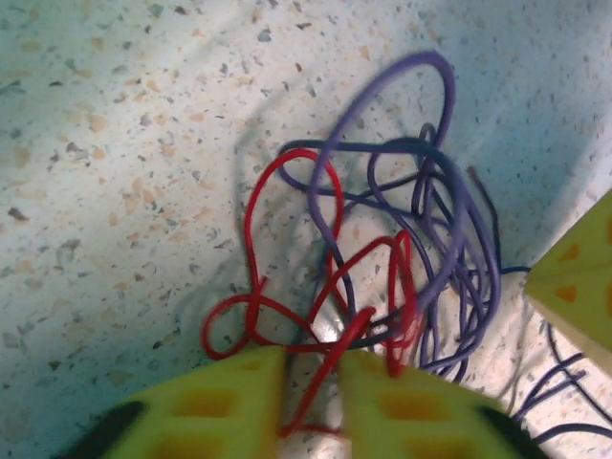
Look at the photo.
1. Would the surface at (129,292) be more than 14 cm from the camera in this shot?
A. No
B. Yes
A. No
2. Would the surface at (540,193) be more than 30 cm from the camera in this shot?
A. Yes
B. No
B. No
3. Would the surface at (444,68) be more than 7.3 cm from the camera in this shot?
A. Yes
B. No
A. Yes
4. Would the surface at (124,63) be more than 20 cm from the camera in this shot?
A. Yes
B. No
B. No
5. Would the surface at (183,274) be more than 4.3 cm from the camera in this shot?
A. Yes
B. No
A. Yes
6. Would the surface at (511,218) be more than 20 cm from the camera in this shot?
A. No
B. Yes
A. No
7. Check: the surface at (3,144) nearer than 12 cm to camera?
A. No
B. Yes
B. Yes
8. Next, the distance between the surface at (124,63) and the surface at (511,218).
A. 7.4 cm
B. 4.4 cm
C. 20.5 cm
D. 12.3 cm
D. 12.3 cm
